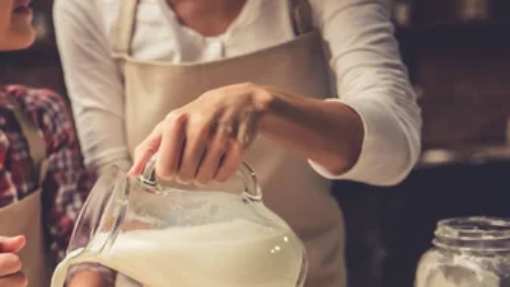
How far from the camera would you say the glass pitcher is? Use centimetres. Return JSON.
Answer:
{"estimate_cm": 117.5}
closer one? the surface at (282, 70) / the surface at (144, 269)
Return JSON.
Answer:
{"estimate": "surface at (144, 269)"}
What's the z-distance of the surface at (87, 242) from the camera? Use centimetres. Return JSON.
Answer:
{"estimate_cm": 119.9}
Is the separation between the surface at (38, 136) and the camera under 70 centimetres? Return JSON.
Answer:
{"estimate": false}
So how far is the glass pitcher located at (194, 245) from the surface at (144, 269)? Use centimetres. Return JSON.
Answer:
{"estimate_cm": 5.2}
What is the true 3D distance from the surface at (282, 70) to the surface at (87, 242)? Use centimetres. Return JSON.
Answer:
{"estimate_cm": 52.8}
